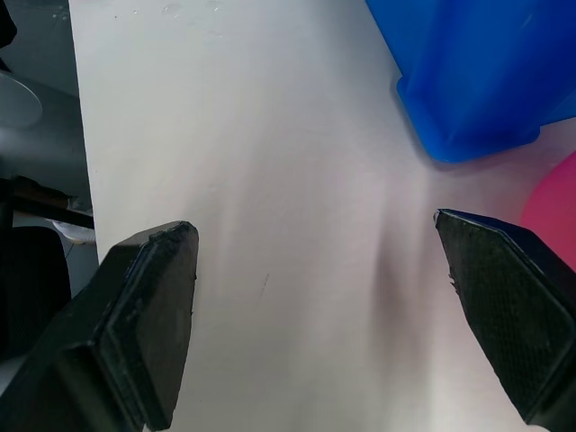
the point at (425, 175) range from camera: 6 inches
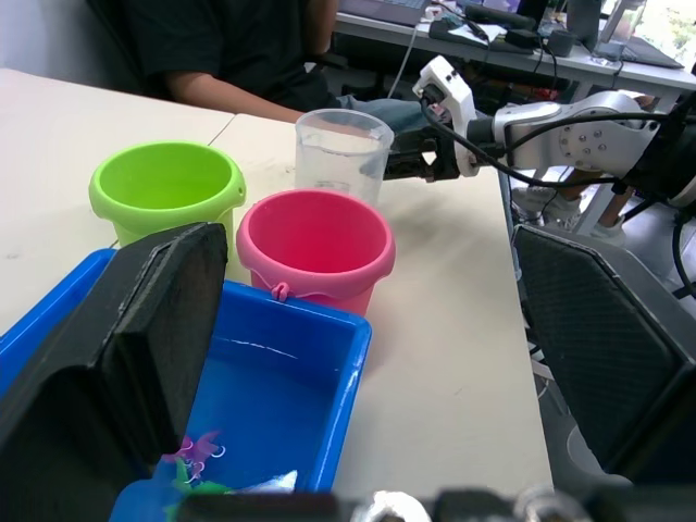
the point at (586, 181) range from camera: 17 inches
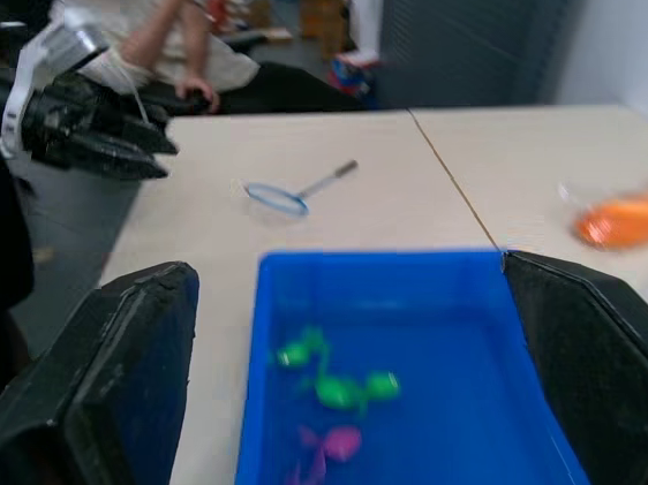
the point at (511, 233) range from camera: 19 inches
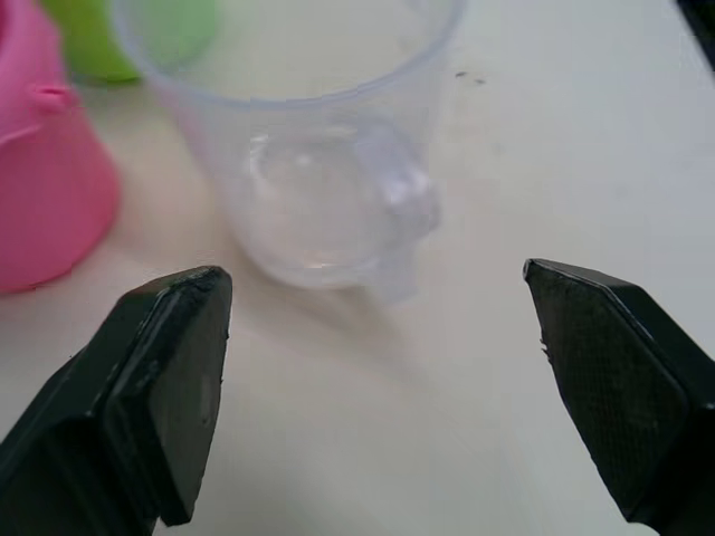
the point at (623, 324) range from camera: 3 inches
